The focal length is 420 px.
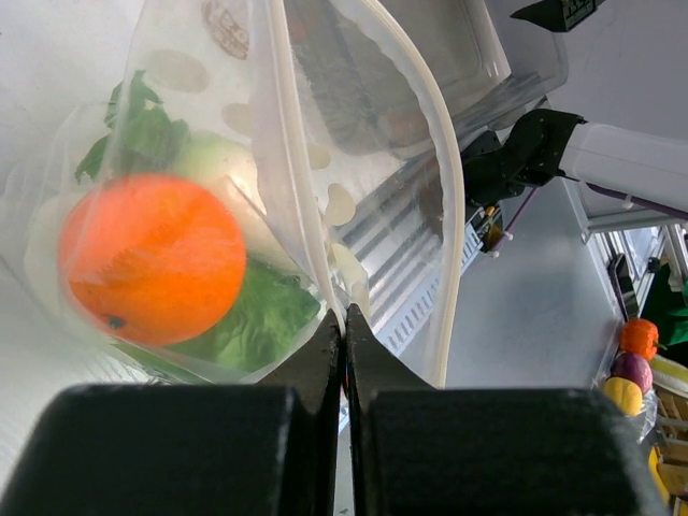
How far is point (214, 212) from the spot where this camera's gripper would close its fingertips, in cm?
12.4

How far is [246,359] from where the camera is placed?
0.841 ft

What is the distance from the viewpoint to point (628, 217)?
750 millimetres

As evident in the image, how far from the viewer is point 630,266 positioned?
92.1 cm

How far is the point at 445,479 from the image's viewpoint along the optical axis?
3.1 centimetres

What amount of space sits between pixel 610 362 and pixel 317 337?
0.888 meters

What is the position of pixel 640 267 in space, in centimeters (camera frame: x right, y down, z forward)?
(67.9, 1.3, 96.5)

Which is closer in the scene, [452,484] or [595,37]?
[452,484]

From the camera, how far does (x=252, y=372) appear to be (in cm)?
25.6

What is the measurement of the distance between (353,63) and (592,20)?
43.4 centimetres

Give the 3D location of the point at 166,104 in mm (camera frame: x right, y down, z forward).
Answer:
(-133, -115, 306)

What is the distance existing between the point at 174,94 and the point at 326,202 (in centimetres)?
16.0

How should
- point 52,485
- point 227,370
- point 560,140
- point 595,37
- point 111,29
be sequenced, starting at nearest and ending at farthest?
1. point 52,485
2. point 227,370
3. point 111,29
4. point 560,140
5. point 595,37

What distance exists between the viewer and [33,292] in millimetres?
257

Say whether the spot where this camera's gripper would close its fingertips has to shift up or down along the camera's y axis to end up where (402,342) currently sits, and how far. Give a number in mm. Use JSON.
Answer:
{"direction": "down", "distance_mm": 70}

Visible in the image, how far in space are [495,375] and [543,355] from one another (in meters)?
0.137

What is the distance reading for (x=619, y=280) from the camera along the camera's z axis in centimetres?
87.0

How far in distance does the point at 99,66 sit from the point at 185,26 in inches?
2.84

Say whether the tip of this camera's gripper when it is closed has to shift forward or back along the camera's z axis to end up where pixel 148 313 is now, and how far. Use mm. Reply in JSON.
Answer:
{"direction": "forward", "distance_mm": 73}

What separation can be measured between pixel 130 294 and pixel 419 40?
1.529 ft

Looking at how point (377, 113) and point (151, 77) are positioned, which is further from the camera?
point (377, 113)

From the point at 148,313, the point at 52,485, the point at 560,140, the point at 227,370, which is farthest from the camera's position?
the point at 560,140

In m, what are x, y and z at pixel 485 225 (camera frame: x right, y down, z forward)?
(0.188, -0.049, 0.574)

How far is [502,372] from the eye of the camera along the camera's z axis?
1.888 ft

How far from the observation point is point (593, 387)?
2.480ft

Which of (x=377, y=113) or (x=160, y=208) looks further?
(x=377, y=113)

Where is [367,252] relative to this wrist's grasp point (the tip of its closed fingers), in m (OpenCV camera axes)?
(0.022, -0.027, 0.288)
